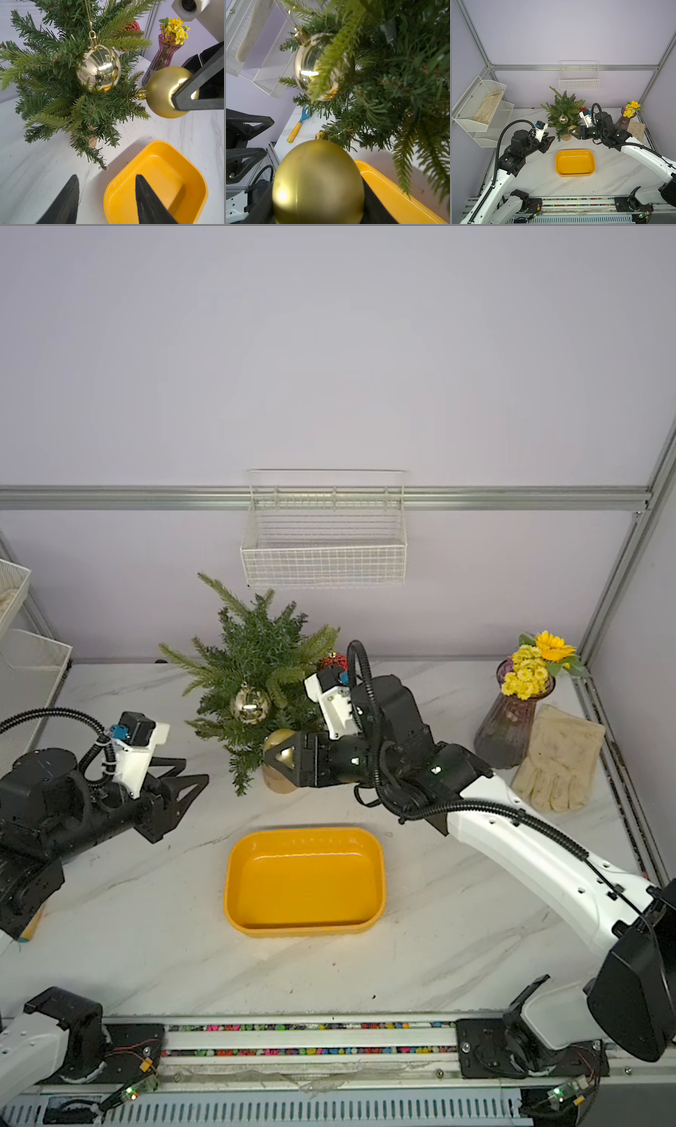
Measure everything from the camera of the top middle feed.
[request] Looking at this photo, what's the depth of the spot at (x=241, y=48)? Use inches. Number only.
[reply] 13.3
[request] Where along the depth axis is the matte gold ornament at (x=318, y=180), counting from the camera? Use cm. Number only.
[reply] 6.7
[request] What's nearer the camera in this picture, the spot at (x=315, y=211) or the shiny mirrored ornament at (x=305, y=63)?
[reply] spot at (x=315, y=211)
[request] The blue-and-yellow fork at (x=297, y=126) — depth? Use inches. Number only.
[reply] 21.6
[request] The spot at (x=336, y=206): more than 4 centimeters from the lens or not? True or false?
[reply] true
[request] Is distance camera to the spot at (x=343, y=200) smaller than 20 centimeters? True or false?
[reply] true
